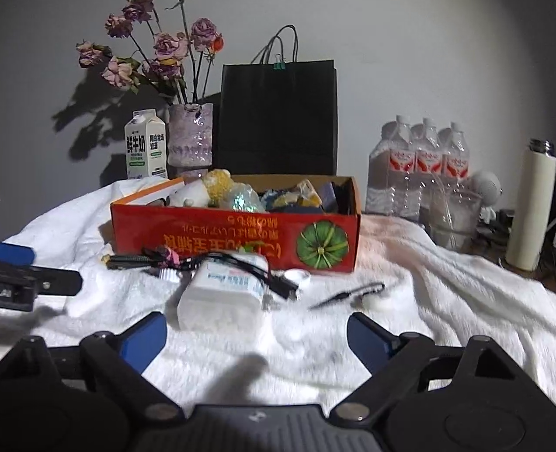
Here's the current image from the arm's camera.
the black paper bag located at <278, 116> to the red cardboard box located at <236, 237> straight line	0.357 meters
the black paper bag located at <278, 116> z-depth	0.633 meters
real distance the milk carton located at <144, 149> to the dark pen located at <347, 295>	0.556 meters
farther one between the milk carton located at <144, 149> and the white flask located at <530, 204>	the milk carton
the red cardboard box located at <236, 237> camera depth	0.367 meters
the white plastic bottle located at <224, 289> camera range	0.248 meters
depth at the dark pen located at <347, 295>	0.312 meters
